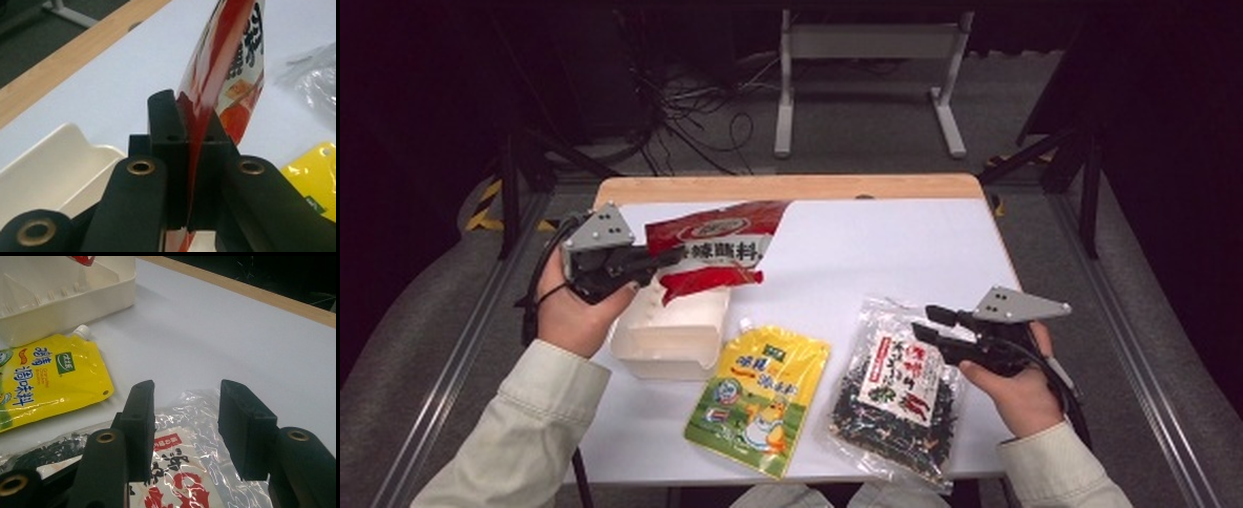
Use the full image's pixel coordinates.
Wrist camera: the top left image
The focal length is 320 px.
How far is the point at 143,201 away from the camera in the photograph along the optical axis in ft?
0.215

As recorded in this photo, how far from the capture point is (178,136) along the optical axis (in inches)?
3.44

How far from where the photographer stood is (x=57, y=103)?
41.0 centimetres

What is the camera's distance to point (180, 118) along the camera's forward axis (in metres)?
0.098

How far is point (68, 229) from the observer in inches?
2.35

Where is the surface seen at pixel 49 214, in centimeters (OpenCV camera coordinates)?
(-2.4, 1.8, 6.3)

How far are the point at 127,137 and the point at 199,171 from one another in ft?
0.941

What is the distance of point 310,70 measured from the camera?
0.412m

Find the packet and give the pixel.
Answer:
[233, 49]

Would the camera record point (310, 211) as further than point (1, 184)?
No

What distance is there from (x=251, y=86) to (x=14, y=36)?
191.5 cm

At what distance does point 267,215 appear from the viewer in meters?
0.062

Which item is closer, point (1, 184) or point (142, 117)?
point (1, 184)

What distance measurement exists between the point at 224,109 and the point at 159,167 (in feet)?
0.200

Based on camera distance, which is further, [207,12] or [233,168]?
[207,12]

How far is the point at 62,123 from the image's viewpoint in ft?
1.267

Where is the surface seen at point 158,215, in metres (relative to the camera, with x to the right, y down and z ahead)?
(-0.002, 0.017, 0.062)

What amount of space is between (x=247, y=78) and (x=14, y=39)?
1.887 metres
